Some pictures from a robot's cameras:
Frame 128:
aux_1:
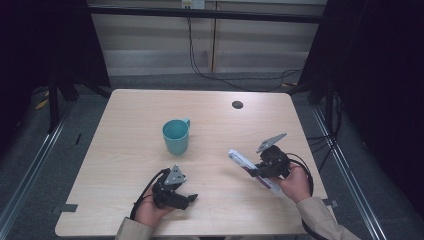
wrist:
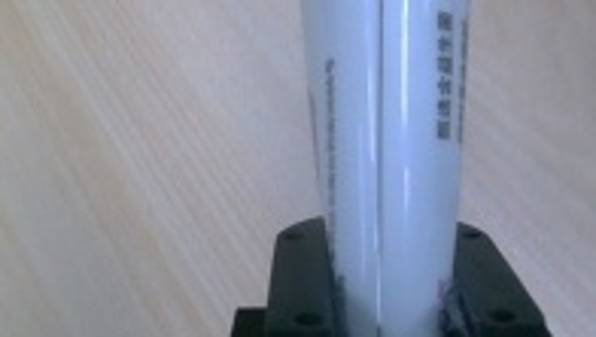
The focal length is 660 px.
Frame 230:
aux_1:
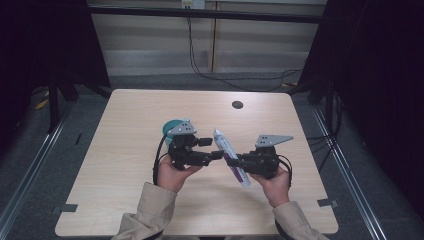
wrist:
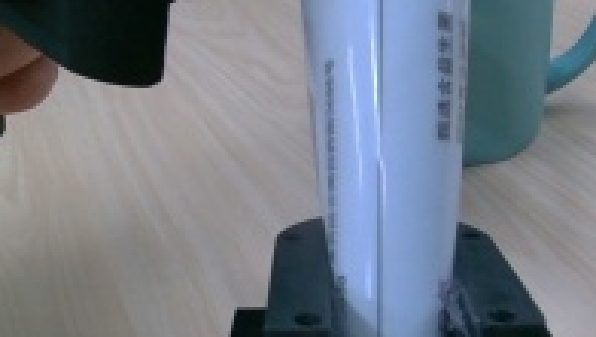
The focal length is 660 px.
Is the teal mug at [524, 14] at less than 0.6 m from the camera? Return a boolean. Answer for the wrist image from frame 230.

True

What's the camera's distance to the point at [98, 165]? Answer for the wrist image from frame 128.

0.173 m.

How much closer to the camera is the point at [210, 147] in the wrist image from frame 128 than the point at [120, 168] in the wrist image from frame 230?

0.219 m.

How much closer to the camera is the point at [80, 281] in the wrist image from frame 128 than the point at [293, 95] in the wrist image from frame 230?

0.235 m.

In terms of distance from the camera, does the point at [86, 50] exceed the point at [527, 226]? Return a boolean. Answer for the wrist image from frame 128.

True

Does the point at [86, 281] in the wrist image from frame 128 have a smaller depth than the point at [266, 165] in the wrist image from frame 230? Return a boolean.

True

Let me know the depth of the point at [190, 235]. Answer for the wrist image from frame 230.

0.324 m.

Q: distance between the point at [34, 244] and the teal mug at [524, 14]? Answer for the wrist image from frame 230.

0.268 m.

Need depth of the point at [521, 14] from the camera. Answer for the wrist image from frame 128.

0.170 m.

